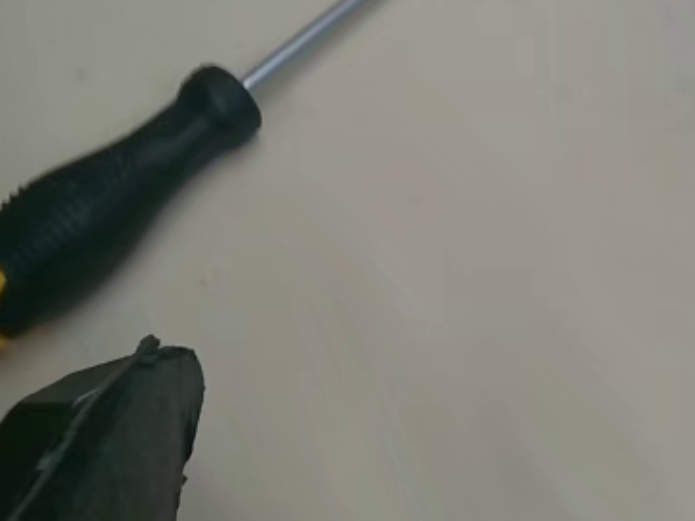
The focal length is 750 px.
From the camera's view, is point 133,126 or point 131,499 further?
point 133,126

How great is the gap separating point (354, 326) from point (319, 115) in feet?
0.194

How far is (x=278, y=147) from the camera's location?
0.194 metres

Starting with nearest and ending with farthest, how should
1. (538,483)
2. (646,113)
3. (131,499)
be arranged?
(131,499) → (538,483) → (646,113)

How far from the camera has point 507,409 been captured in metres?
0.161

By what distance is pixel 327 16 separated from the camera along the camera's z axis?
0.675ft

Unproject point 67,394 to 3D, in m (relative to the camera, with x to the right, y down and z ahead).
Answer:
(-0.027, 0.013, 0.075)

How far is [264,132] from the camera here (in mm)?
196

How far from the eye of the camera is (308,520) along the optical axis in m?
0.155

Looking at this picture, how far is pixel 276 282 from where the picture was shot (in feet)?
0.591

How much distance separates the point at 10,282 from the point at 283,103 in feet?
0.262

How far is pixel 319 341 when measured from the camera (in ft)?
0.567

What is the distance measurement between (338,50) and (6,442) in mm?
158

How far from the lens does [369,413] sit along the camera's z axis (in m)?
0.165

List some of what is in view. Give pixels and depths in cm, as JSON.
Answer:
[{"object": "black-and-yellow screwdriver", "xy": [90, 213], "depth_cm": 17.0}]

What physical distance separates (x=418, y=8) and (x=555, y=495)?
13.5cm

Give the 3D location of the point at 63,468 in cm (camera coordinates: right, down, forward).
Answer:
(-2.4, 1.8, 6.5)
